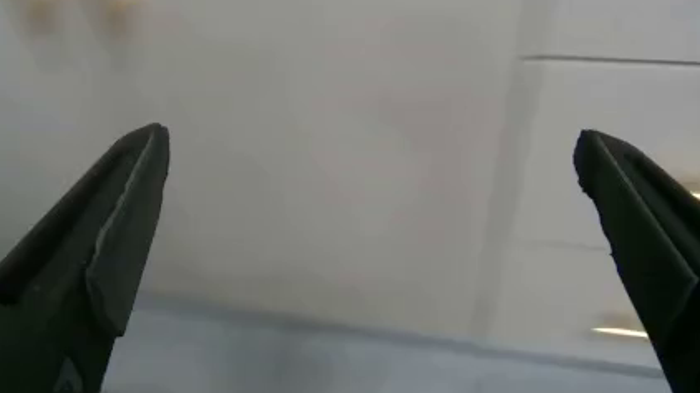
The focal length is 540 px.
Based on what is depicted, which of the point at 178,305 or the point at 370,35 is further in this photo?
the point at 178,305

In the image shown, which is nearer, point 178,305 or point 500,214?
point 500,214

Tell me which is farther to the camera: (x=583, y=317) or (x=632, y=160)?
(x=583, y=317)

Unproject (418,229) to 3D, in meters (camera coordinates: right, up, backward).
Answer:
(0.083, -0.039, -0.668)

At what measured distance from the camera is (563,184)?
1.923ft

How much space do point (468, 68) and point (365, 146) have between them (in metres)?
0.141

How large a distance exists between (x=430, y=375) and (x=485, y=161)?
14.18 inches

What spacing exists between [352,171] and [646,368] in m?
0.518

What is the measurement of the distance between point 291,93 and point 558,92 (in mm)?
250

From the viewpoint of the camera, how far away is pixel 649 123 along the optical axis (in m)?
0.509

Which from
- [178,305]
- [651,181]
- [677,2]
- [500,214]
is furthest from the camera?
[178,305]

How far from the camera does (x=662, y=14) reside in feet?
1.405

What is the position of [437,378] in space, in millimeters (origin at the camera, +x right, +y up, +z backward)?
(121, -254, -785)

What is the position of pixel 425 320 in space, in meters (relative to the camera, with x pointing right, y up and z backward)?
(0.111, -0.182, -0.822)

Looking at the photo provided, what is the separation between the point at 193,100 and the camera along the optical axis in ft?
1.810

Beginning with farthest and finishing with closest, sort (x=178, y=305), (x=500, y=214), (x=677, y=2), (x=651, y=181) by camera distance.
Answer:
(x=178, y=305), (x=500, y=214), (x=677, y=2), (x=651, y=181)

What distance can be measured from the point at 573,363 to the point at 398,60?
53.8 centimetres

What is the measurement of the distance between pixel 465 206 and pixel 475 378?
28.9 centimetres

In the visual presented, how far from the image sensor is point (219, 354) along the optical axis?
2.720ft

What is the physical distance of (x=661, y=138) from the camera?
52.1cm

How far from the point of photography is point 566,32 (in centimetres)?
44.7

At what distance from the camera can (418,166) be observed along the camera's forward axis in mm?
589

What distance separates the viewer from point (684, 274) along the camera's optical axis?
8.7 centimetres
